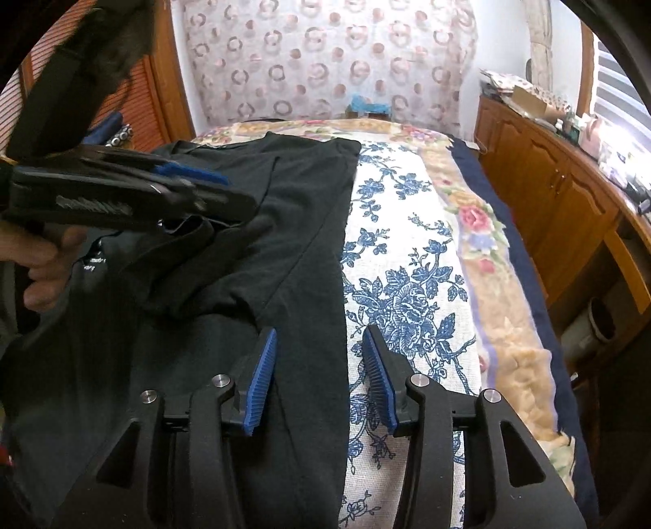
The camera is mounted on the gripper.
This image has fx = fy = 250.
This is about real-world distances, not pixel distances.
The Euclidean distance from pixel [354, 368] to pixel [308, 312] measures 4 centimeters.
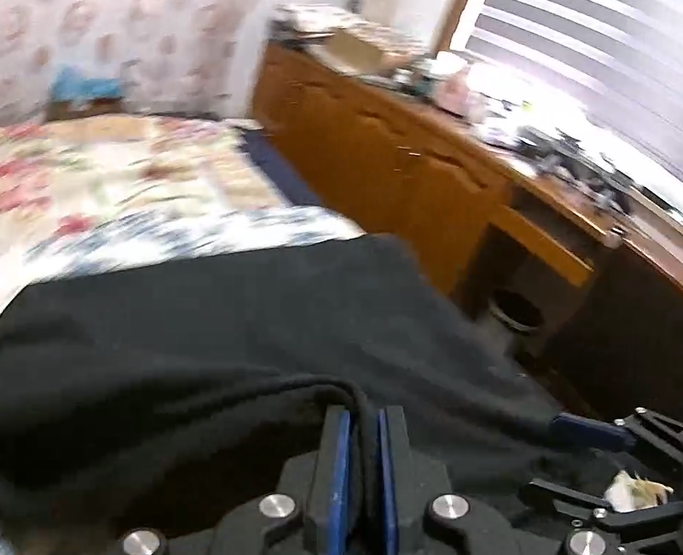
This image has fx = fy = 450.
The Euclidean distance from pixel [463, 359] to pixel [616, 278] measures 55 centimeters.
